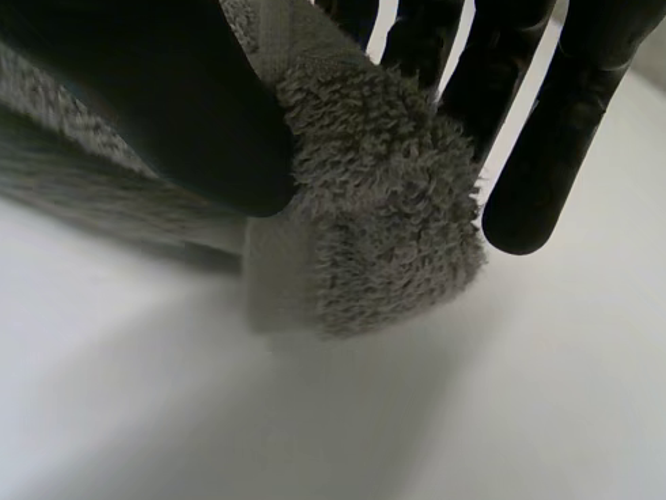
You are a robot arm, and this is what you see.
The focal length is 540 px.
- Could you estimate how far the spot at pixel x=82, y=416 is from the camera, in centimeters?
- Roughly 14.9 centimeters
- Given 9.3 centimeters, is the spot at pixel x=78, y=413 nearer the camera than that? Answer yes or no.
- No
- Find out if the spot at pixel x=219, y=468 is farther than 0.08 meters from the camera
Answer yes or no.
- Yes
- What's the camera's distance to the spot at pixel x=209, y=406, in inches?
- Roughly 6.3 inches
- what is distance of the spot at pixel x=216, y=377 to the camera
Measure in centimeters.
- Roughly 16.6 centimeters
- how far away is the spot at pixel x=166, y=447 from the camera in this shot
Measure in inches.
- Roughly 5.8 inches
